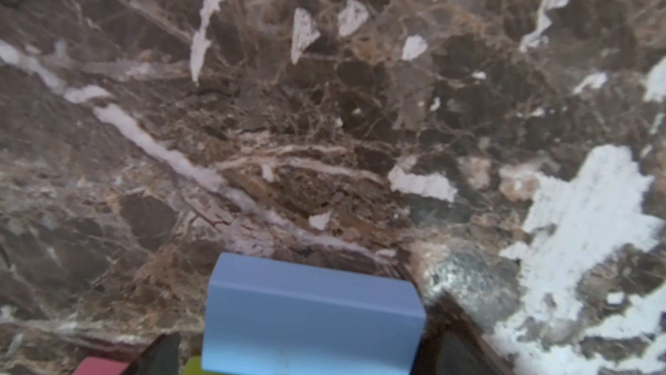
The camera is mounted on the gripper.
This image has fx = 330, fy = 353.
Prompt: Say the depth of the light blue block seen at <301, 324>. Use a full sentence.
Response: The light blue block seen at <301, 324> lies at roughly 3.6 inches from the camera.

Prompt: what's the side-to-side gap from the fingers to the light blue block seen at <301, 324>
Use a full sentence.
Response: The side offset from the fingertips to the light blue block seen at <301, 324> works out to 0.1 inches left.

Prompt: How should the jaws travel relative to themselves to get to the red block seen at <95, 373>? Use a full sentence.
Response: For the tool tip to get to the red block seen at <95, 373>, move it 2.8 inches left, 0.7 inches down and 0.2 inches forward.

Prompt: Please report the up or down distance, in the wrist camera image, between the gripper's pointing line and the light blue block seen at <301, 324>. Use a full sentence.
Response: Aligning the fingers with the light blue block seen at <301, 324>, as seen in the wrist camera, takes a vertical move of 0.4 inches up.

